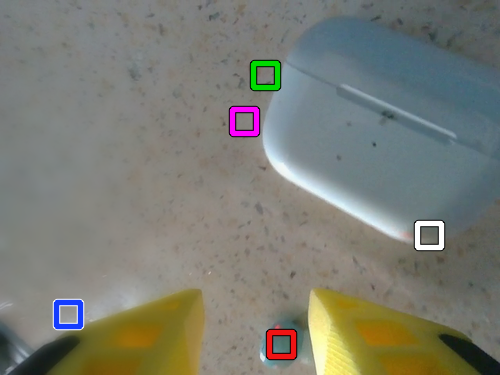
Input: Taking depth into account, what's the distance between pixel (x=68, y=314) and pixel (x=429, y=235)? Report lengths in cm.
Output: 24.3
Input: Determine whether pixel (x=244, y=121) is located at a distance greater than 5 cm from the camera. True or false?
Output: True.
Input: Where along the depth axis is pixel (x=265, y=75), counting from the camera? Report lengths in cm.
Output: 9.7
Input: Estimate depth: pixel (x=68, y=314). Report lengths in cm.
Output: 22.0
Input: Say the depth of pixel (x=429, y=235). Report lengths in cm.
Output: 7.4
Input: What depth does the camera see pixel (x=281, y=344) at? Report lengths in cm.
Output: 12.6
